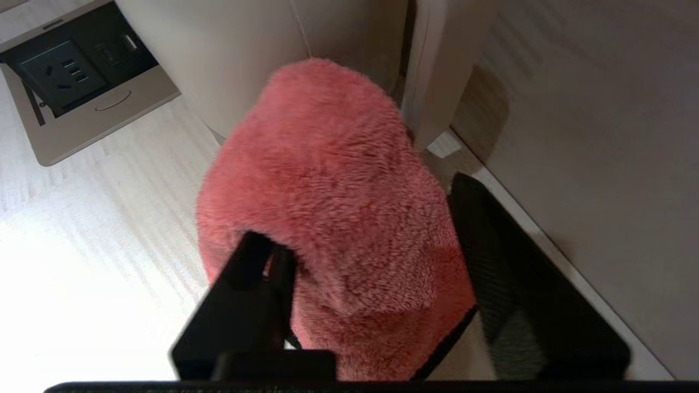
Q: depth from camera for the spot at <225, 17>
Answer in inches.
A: 5 in
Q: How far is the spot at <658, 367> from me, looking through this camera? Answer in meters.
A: 0.21 m
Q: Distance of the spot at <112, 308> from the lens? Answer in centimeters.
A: 24 cm
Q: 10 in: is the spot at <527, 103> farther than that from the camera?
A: no
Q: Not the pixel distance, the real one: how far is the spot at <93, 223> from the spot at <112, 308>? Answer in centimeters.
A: 7 cm
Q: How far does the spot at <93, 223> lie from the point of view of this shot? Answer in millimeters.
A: 262 mm
